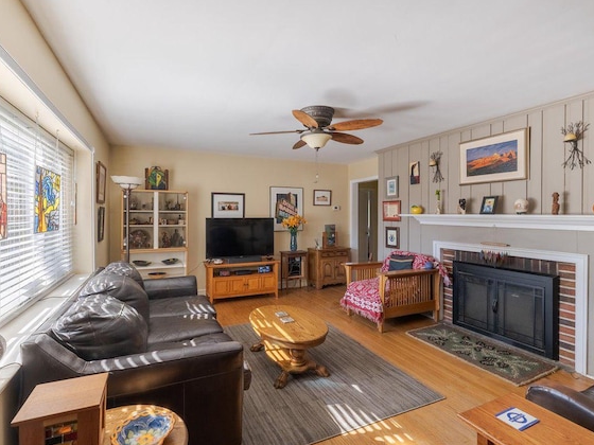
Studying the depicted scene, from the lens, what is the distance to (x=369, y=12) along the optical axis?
1.64 metres

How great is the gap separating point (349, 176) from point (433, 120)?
3.08 metres

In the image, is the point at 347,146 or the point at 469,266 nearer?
the point at 469,266

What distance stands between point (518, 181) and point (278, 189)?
374 cm

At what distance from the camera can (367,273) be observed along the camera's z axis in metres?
4.59

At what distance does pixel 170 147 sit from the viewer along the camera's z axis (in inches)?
196

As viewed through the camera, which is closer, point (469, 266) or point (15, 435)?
point (15, 435)

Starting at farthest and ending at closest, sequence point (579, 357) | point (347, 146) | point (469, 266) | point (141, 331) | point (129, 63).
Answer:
point (347, 146) > point (469, 266) > point (579, 357) > point (129, 63) > point (141, 331)

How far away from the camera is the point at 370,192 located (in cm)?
675

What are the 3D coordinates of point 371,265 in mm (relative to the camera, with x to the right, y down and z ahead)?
(1108, 638, 4560)

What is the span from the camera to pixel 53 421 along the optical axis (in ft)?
3.30

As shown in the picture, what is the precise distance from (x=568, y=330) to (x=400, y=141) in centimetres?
287

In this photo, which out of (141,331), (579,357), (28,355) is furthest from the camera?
(579,357)

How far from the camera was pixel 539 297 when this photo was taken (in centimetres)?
296

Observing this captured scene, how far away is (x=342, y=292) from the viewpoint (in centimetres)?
551

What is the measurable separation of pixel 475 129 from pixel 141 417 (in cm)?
409

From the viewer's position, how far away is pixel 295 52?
80.6 inches

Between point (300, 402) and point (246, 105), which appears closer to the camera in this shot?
point (300, 402)

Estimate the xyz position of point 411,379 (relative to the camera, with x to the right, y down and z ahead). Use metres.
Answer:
(0.96, 1.33, 2.58)

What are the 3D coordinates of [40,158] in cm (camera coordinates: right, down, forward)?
(-190, -47, 231)

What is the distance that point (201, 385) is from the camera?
1578 millimetres

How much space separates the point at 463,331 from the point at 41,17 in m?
4.57

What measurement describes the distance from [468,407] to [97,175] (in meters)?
4.12
